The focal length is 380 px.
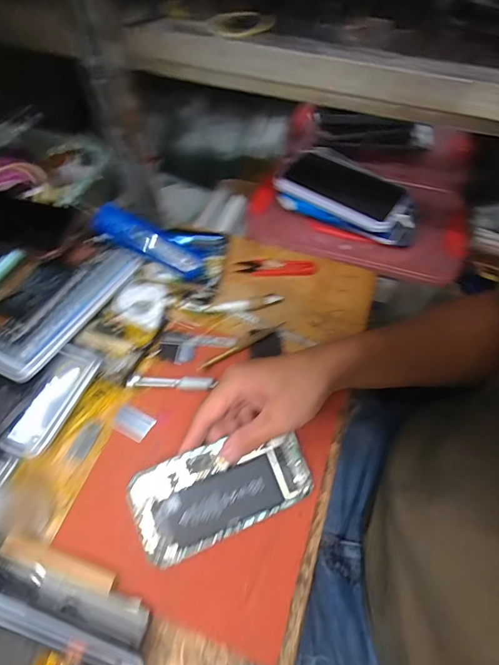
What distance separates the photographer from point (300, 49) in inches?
11.80

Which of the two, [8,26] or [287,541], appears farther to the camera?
[8,26]

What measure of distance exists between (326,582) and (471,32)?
55.6cm

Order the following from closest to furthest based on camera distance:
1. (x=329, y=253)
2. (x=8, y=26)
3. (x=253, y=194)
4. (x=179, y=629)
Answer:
(x=179, y=629) < (x=8, y=26) < (x=329, y=253) < (x=253, y=194)

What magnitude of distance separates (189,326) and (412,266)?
1.036 ft

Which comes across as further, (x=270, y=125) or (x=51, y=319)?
(x=270, y=125)

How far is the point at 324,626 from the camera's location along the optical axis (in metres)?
0.432

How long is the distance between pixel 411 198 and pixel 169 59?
1.209 ft

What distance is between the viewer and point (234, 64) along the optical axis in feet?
1.056

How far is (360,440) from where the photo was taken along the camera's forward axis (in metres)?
0.529

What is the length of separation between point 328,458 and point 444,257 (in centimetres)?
35.0

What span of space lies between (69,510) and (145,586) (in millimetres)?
99

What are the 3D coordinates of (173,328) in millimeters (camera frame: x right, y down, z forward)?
(-86, -5, 426)

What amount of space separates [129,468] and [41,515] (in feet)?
0.258

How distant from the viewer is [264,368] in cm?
32.6

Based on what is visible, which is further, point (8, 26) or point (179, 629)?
point (8, 26)

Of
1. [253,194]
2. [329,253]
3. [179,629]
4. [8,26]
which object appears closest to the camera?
[179,629]

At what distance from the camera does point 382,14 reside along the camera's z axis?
0.310m

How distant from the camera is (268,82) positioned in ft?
1.076

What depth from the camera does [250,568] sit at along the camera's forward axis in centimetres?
31.6

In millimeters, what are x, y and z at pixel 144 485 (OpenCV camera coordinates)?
(-89, 130, 326)

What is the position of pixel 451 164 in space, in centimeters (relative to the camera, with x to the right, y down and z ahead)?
(32.5, -27.1, 59.1)

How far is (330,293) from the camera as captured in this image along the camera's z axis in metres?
0.457
